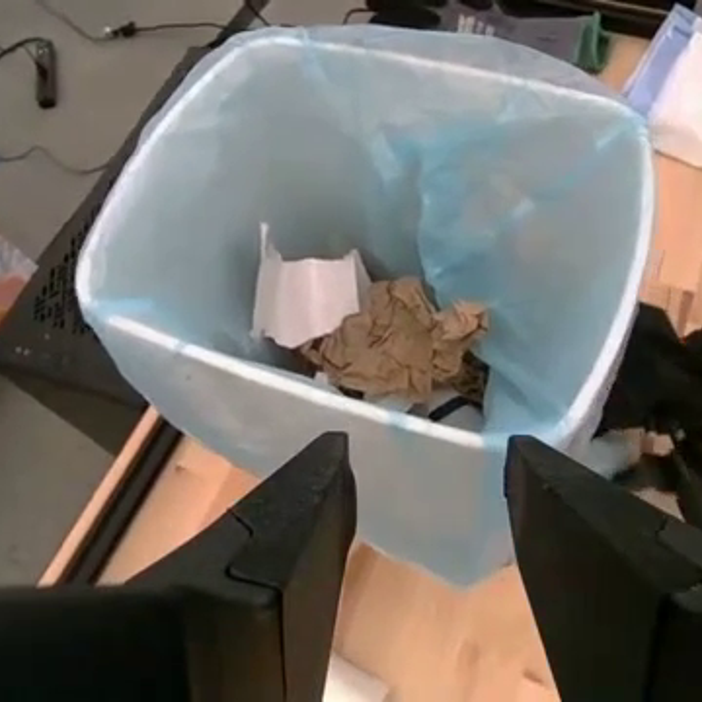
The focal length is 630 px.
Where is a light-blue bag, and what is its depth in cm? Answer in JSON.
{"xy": [424, 147], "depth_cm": 33.1}
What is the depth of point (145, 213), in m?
0.294
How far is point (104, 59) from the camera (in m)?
1.896
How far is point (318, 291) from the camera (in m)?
0.403
